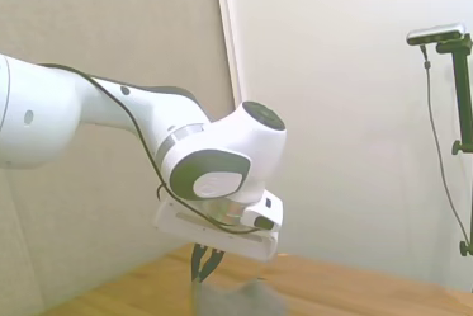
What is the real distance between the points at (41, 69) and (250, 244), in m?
0.417
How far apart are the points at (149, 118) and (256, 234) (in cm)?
24.9
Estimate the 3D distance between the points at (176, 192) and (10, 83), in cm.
24.5
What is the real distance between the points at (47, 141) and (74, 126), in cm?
3.8
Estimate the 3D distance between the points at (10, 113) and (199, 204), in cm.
35.0
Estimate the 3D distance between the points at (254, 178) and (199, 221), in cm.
13.9
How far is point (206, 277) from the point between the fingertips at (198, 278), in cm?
2.5
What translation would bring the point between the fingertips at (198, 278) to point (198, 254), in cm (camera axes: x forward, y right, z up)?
-4.7, 0.8, 4.9
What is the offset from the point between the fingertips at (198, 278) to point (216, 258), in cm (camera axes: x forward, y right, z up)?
-4.4, 3.7, 4.2
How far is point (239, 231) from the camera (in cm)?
79.4
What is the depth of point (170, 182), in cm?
63.8
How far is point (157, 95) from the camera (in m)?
0.687
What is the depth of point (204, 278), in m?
0.863
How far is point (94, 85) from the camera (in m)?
0.604
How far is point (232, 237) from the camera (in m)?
0.798
